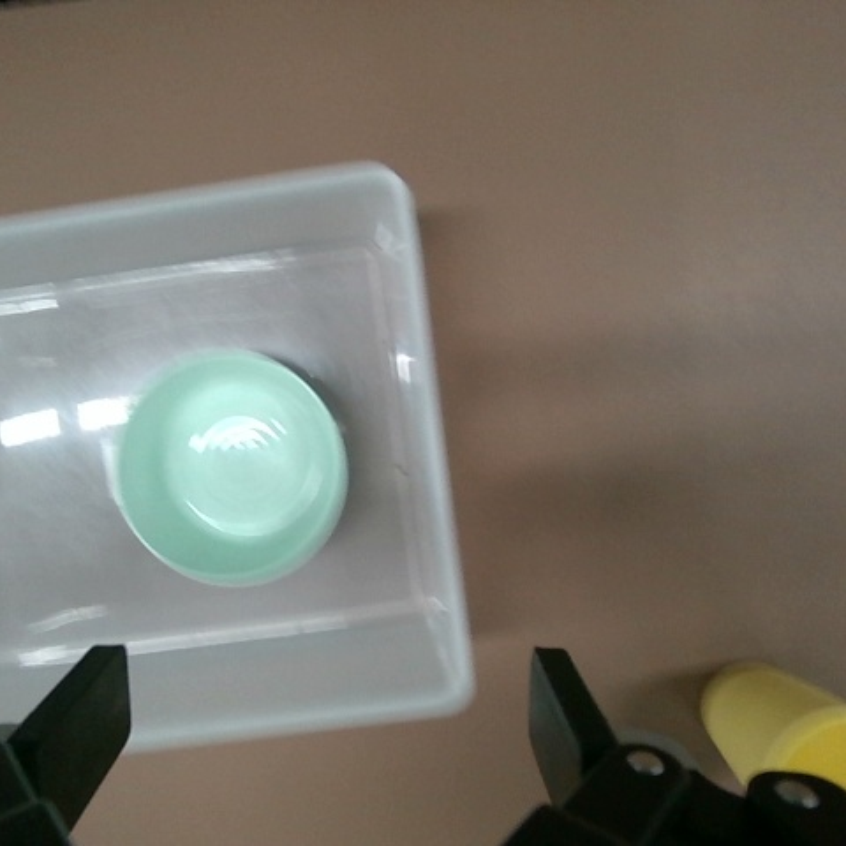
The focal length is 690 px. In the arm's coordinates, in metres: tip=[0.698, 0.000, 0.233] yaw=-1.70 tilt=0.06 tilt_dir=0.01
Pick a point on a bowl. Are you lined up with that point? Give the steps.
Bowl: pixel (237, 464)
Where the gripper would land: (359, 526)
Gap right in the picture ≈ -0.071 m
Gap up in the picture ≈ 0.038 m
Picture right, in the arm's axes = (cos(yaw), sin(yaw)) = (cos(-1.70), sin(-1.70)) = (-0.129, -0.992)
Picture up, in the arm's axes = (-sin(yaw), cos(yaw)) = (0.992, -0.129)
Move = gap right · picture right + gap up · picture up = -0.071 · (-0.129, -0.992) + 0.038 · (0.992, -0.129) = (0.047, 0.066) m
Goal = tip + move = (0.698, 0.000) + (0.047, 0.066) = (0.745, 0.066) m
Distance to move = √(0.047² + 0.066²) = 0.081 m
Lined up (within 0.02 m)? 0.081 ≥ 0.02, so no
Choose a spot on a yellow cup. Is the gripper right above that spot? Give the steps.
Yellow cup: pixel (815, 742)
Where the gripper would land: (359, 526)
Gap right in the picture ≈ 0.222 m
Gap up in the picture ≈ -0.099 m
Picture right, in the arm's axes = (cos(yaw), sin(yaw)) = (cos(-1.70), sin(-1.70)) = (-0.129, -0.992)
Picture up, in the arm's axes = (-sin(yaw), cos(yaw)) = (0.992, -0.129)
Move = gap right · picture right + gap up · picture up = 0.222 · (-0.129, -0.992) + (-0.099) · (0.992, -0.129) = (-0.127, -0.207) m
Goal = tip + move = (0.698, 0.000) + (-0.127, -0.207) = (0.571, -0.207) m
Distance to move = √((-0.127)² + (-0.207)²) = 0.243 m
Lined up (within 0.02 m)? 0.243 ≥ 0.02, so no
